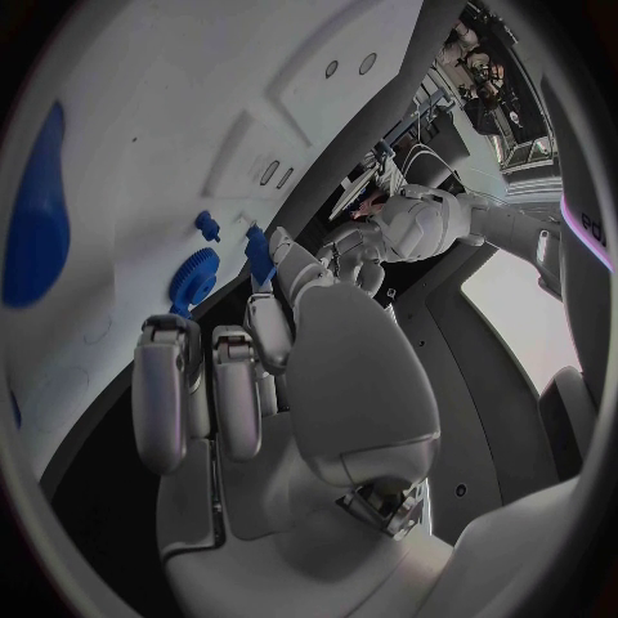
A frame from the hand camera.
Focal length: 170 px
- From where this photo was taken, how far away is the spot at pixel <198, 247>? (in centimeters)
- 14.3 cm
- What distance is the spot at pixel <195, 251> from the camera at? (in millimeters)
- 141 mm
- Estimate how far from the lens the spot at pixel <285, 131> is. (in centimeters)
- 11.2 cm
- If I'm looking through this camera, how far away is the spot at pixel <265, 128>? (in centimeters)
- 9.3 cm
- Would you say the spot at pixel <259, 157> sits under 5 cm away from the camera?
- no
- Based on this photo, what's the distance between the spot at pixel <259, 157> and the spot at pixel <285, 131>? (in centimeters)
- 2.8 cm
